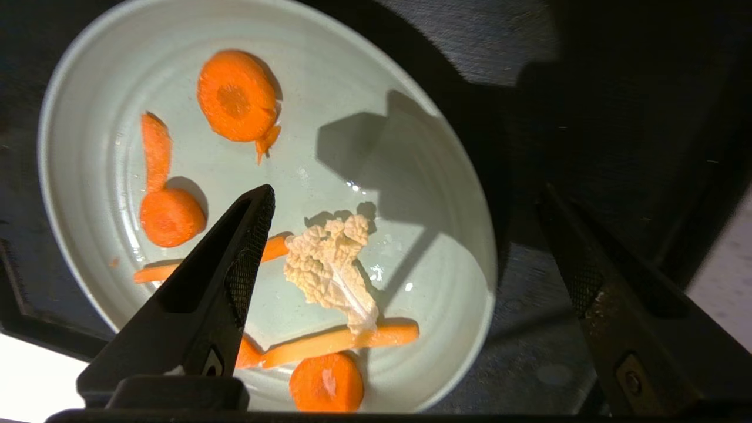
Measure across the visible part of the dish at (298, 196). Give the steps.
Physical size: about 19.6 cm
Edge pixels: (41, 112), (495, 261)
Apparent size = sqrt((495 - 41)^2 + (261 - 112)^2) = 478 px
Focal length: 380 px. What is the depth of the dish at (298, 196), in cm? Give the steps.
Distance = focal length * physical size / apparent size = 380 * 19.6 / 478 = 15.6 cm
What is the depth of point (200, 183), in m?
0.18
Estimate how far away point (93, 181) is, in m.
0.18
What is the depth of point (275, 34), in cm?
14.3
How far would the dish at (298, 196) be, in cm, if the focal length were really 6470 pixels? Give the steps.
Distance = focal length * physical size / apparent size = 6470 * 19.6 / 478 = 265.3 cm
